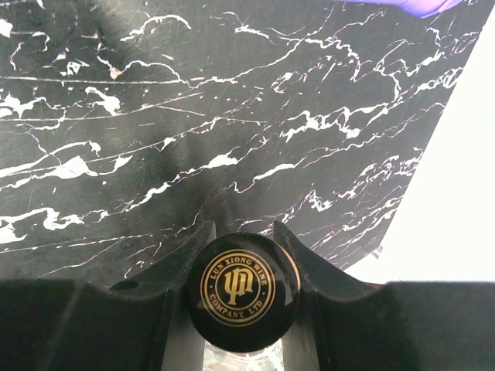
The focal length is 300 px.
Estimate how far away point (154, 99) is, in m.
0.190
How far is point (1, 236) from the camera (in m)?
0.189
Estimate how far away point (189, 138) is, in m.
0.222
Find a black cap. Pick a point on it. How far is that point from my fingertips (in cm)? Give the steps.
Where the fingertips would meet: pixel (244, 228), depth ~ 14.9 cm
Black cap: pixel (243, 284), depth ~ 8.3 cm
Ahead = object depth - fingertip depth = 8.3 - 14.9 = -6.6 cm
Right of the fingertips ~ 0.0 cm
Down from the fingertips ~ 0.7 cm
Straight-line distance = sqrt(ahead**2 + right**2 + down**2) = sqrt((-6.6)**2 + 0.0**2 + 0.7**2) = 6.6 cm
